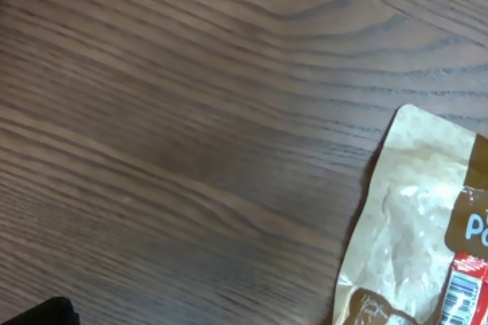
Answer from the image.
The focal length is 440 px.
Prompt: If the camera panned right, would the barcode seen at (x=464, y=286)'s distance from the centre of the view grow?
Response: no

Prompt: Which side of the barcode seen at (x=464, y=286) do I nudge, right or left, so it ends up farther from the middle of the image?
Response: left

